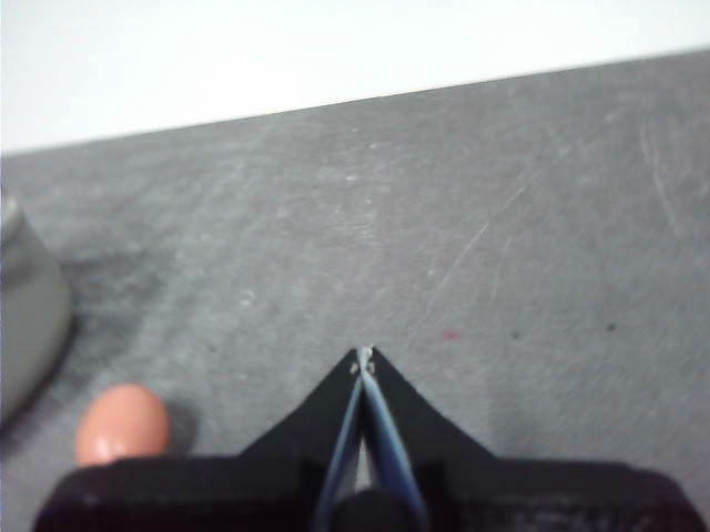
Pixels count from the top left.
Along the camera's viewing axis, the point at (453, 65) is 70.8 centimetres out.
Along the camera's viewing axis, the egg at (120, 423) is 23.2 centimetres out.
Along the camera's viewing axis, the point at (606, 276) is 32.0 centimetres out.
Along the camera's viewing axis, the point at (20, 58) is 76.1 centimetres out.
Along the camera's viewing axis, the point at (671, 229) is 34.7 centimetres out.
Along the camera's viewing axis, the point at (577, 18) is 66.0 centimetres out.
